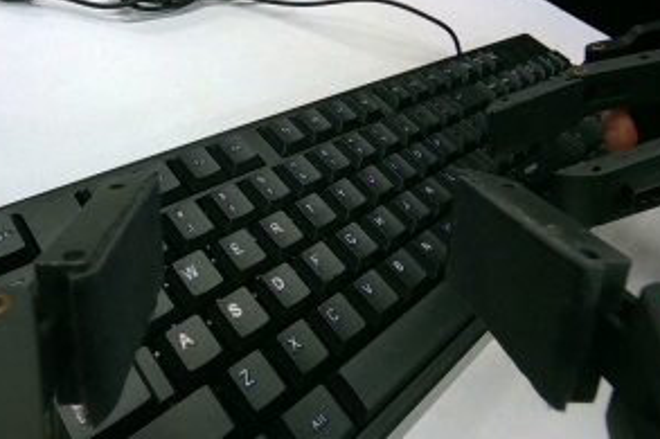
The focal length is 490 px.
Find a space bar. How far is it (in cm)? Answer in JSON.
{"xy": [415, 338], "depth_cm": 16.7}
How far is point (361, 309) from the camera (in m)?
0.172
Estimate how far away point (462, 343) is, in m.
0.175
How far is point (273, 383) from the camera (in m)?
0.141
